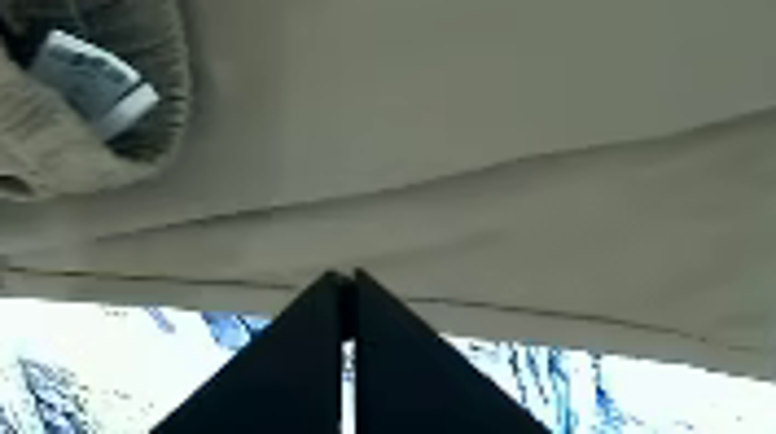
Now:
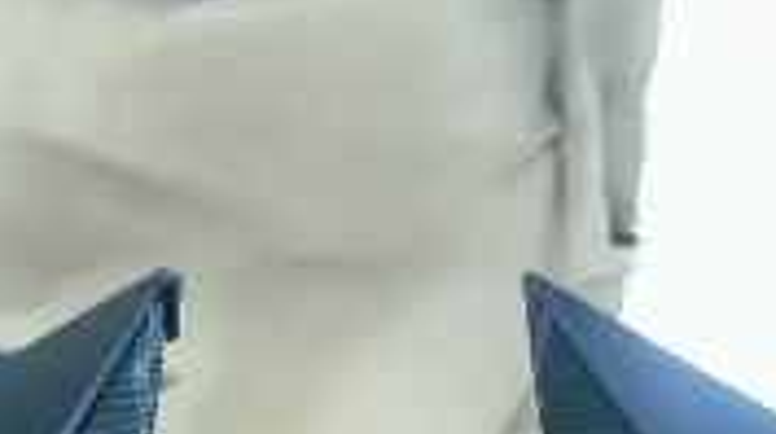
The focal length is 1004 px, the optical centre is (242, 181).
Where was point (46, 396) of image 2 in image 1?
on the gripper
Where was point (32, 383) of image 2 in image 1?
on the gripper
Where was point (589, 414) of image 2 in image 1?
on the gripper
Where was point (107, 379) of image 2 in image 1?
on the gripper
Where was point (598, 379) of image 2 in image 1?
on the gripper
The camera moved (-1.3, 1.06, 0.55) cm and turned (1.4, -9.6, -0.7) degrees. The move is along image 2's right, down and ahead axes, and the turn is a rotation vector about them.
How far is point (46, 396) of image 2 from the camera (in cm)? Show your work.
Match in image 1: it moves with the camera, so can't triangulate
Estimated depth ≈ 12.1 cm
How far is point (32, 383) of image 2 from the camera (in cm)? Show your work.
Match in image 1: it moves with the camera, so can't triangulate
Estimated depth ≈ 12.4 cm
